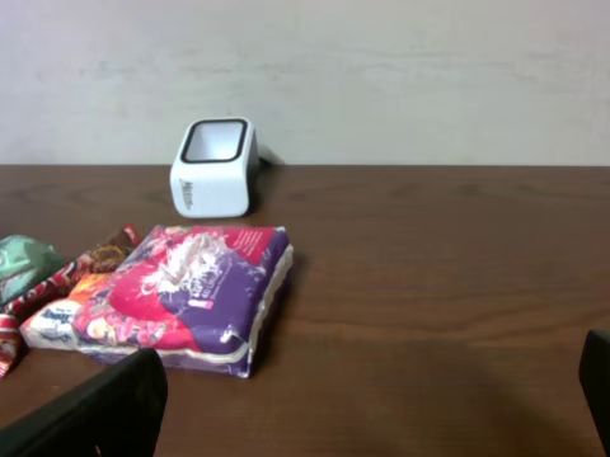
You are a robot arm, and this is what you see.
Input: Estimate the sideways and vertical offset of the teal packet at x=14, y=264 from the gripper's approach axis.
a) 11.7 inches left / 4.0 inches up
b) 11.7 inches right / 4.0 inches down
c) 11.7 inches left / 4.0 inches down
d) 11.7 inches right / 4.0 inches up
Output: c) 11.7 inches left / 4.0 inches down
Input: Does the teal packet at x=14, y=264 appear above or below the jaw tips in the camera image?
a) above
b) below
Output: a) above
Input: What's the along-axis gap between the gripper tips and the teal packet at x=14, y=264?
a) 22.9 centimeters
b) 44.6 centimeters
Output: a) 22.9 centimeters
